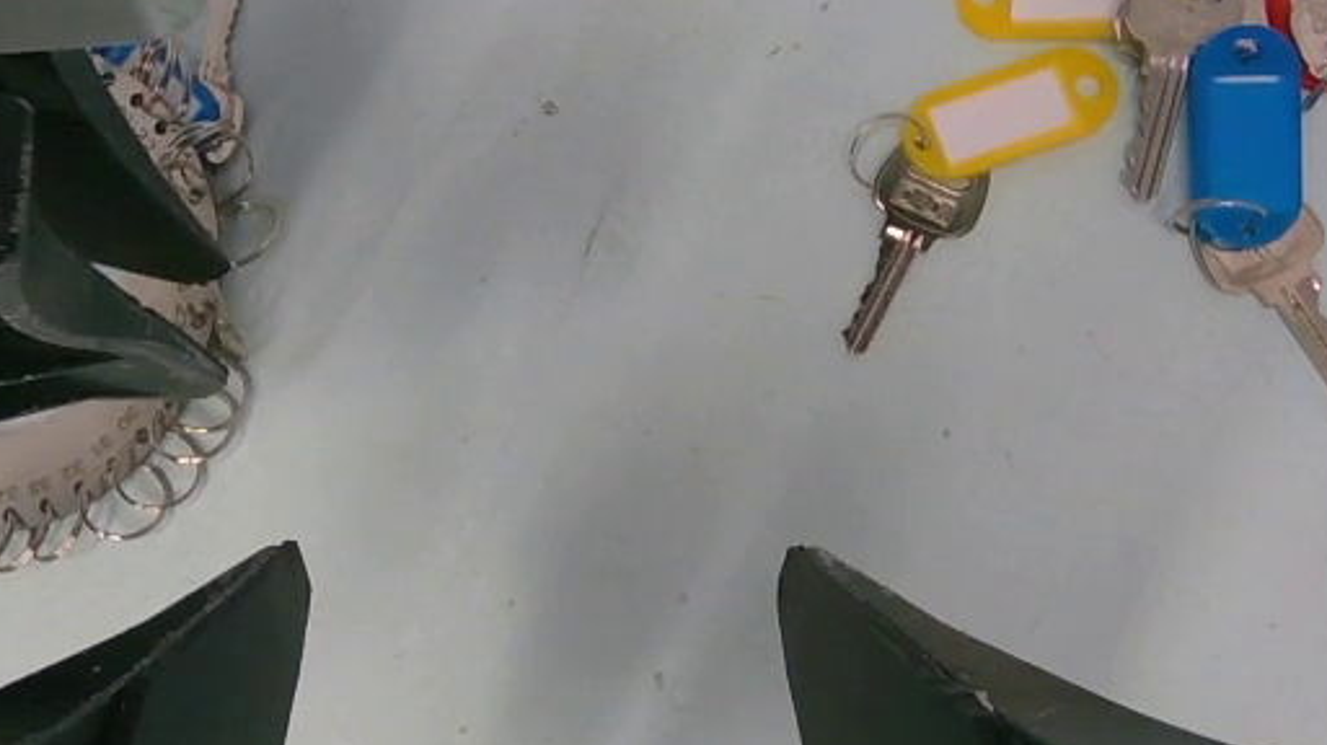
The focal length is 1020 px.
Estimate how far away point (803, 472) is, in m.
0.237
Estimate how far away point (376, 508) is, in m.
0.258
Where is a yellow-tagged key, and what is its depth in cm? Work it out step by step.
Position in the image: (999, 117)
Opposite edges: (905, 148), (1116, 78)
Apparent size = sqrt((1116 - 905)^2 + (148 - 78)^2) = 222 px
Physical size ≈ 4.9 cm
Depth = focal length * physical size / apparent size = 1020 * 4.9 / 222 = 22.5 cm
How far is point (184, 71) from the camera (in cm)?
27.4
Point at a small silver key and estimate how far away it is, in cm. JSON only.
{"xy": [927, 208], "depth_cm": 23.4}
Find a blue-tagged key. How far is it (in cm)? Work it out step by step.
Position in the image: (1248, 71)
Opposite edges: (1246, 27), (1246, 247)
Apparent size = 247 - 27 = 220 px
Physical size ≈ 4.8 cm
Depth = focal length * physical size / apparent size = 1020 * 4.8 / 220 = 22.3 cm
